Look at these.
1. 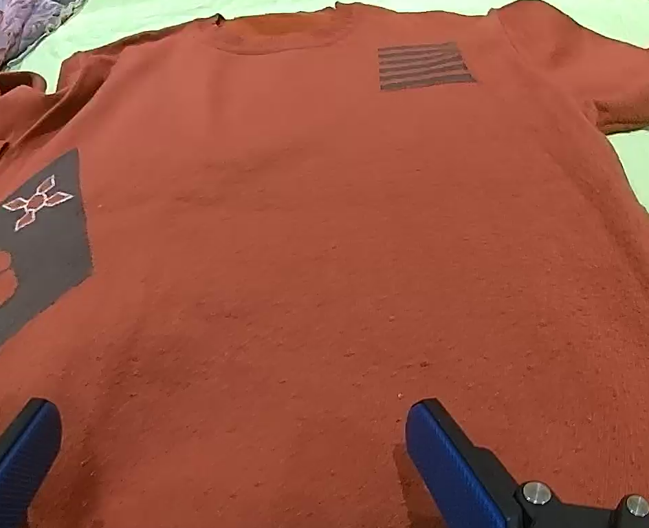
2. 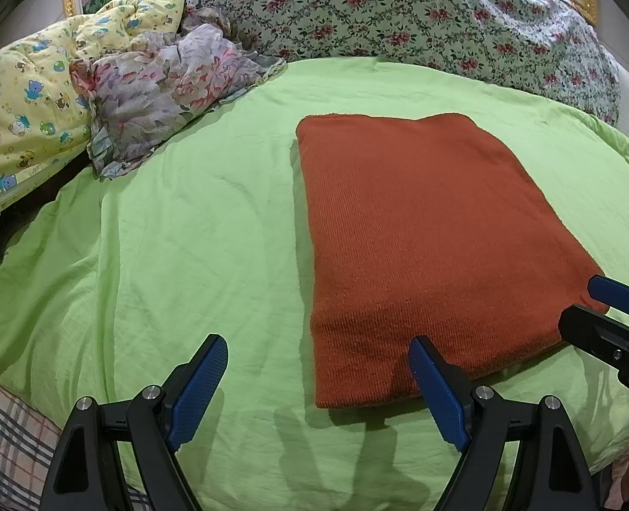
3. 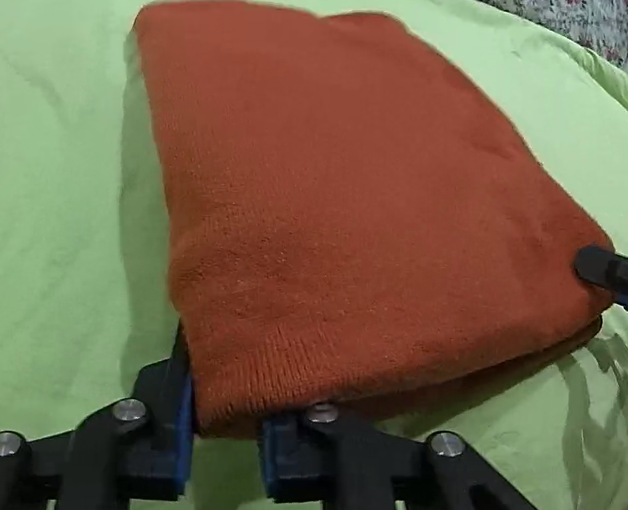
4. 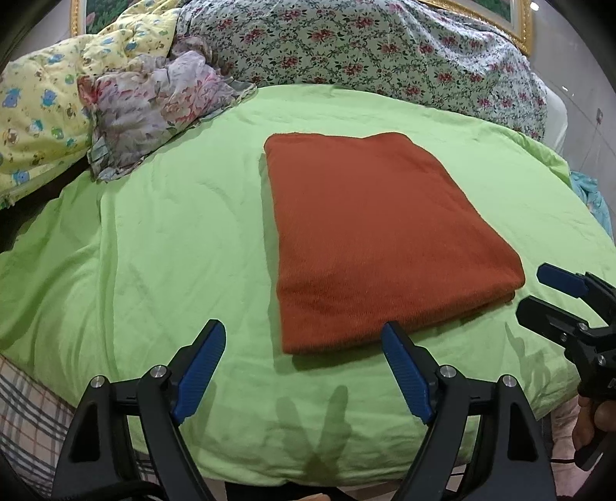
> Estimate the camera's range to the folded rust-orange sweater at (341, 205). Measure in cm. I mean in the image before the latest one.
15.0 centimetres
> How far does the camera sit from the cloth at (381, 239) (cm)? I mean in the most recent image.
19.7 centimetres
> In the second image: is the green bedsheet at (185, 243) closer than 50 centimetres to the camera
yes
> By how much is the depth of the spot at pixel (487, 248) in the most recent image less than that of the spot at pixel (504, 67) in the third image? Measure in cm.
30.1 centimetres
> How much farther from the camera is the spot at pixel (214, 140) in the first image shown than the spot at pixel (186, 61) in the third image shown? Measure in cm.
5.8 centimetres
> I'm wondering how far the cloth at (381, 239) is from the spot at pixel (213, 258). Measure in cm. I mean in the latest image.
15.7 centimetres
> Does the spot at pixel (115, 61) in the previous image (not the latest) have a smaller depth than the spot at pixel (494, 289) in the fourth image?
no
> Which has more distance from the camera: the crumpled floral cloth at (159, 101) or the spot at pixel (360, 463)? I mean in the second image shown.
the crumpled floral cloth at (159, 101)
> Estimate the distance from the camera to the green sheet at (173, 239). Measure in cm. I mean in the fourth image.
23.7 centimetres
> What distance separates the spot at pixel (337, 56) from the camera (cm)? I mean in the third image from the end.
50.2 centimetres
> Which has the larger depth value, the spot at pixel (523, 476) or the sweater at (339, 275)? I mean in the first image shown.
the sweater at (339, 275)
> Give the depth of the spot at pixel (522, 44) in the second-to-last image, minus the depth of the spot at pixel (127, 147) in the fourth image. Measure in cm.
22.2 centimetres
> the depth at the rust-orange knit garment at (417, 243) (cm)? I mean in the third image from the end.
16.8 centimetres
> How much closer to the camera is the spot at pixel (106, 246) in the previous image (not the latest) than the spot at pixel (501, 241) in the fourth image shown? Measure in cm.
3.7 centimetres
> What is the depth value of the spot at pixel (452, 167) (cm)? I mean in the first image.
22.3 centimetres
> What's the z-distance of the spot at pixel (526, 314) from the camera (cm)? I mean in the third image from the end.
12.8 centimetres
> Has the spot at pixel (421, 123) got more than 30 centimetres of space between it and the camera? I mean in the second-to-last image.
no
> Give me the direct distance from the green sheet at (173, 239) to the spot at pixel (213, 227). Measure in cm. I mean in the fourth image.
4.8 centimetres
